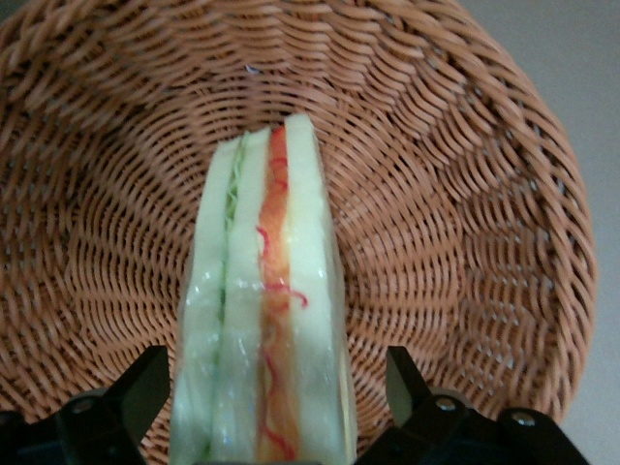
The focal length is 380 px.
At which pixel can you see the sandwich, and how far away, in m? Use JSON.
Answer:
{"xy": [263, 321], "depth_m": 0.112}

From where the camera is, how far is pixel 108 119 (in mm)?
183

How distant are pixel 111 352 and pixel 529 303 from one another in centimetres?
22.0

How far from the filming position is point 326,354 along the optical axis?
10.9 centimetres

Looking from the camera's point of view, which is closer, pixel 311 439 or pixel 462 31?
pixel 311 439

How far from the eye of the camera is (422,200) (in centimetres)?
18.8

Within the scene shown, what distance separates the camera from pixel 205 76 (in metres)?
0.182

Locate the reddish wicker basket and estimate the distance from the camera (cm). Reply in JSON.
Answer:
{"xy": [465, 174], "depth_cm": 17.1}

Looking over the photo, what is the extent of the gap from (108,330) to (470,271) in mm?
202

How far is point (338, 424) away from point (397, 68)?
0.135 meters

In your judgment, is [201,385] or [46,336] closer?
[201,385]

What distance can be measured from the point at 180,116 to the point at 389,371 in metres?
0.153

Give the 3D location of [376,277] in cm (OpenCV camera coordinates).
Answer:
(3.3, 2.1, 19.5)

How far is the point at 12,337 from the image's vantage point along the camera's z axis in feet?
0.627

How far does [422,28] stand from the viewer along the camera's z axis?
0.137m

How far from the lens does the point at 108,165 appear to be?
193mm

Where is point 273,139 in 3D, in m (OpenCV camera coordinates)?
(-0.016, -0.041, 0.158)

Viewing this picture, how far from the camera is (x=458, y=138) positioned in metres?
0.161

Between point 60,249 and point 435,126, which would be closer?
point 435,126
